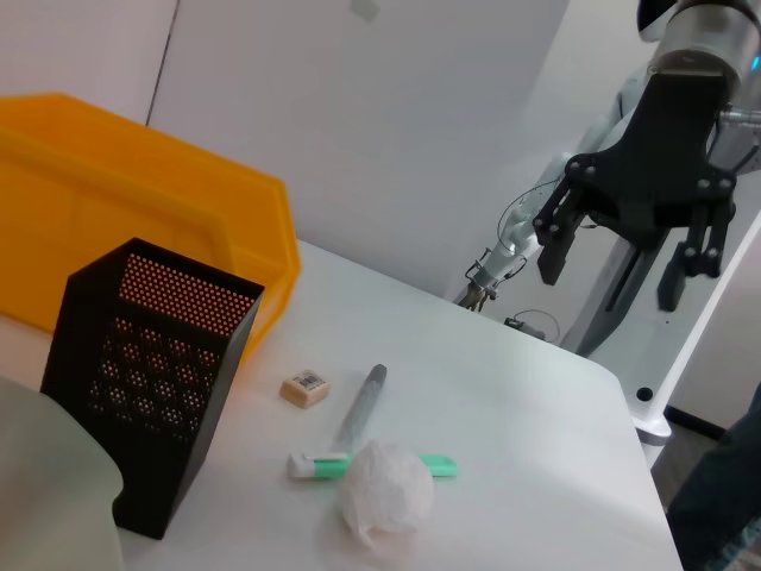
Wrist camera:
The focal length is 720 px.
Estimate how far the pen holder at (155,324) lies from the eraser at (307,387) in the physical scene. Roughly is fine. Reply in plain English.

I get 20 cm.

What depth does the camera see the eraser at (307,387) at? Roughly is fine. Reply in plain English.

Estimated at 50 cm.

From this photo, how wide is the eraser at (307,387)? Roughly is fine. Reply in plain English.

My estimate is 3 cm.

